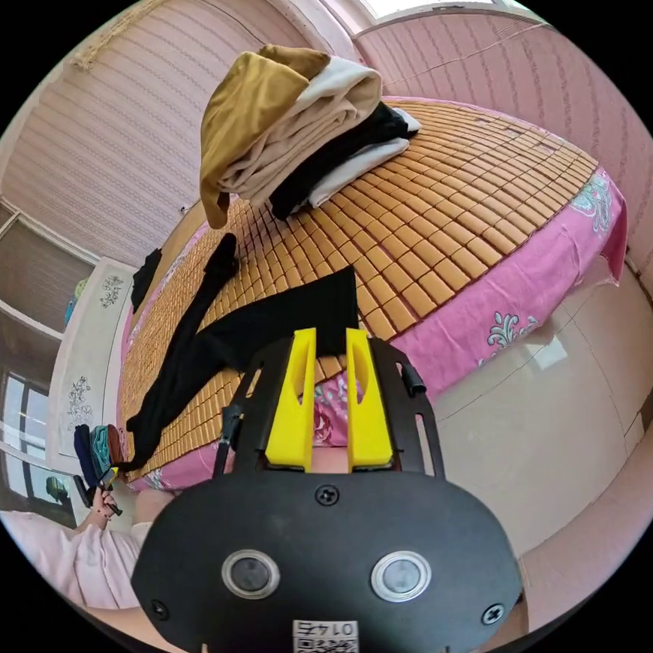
camera to pixel 461,358 distance pls
I need it in cm. Just the number.
17

Farther one, pixel 387,188 or pixel 276,219?
pixel 276,219

In this picture, how far from the camera is pixel 150,270? I need it in cm. Just the number.
115

Pixel 325,377 or pixel 182,383: which one is farther away from the camera?
pixel 182,383

does pixel 478,240 sit further than 30 centimetres away from the lens
Write 1 for yes and 0 for no.
0

